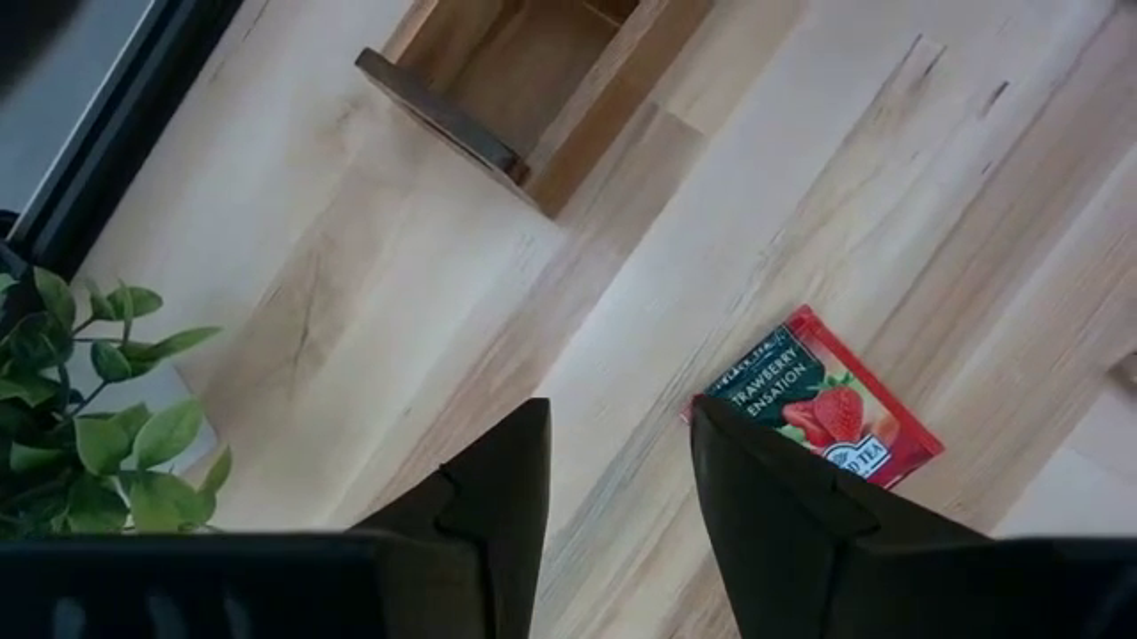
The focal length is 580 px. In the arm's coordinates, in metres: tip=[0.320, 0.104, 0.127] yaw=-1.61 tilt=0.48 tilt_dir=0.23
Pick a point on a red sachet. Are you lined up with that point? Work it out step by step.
Red sachet: at (826, 400)
Spot straight below the gripper: (641, 407)
Gap right in the picture ≈ 0.072 m
Gap up in the picture ≈ 0.003 m
Picture right, in the arm's axes = (cos(yaw), sin(yaw)) = (cos(-1.61), sin(-1.61)) = (-0.039, -0.999)
Picture up, in the arm's axes = (-sin(yaw), cos(yaw)) = (0.999, -0.039)
Move = gap right * picture right + gap up * picture up = 0.072 * (-0.039, -0.999) + 0.003 * (0.999, -0.039) = (0.000, -0.072) m
Target = tip + move = (0.320, 0.104) + (0.000, -0.072) = (0.320, 0.032) m
Length of the move = sqrt(0.000^2 + (-0.072)^2) = 0.072 m
Lined up (within 0.02 m)? 0.072 >= 0.02, so no
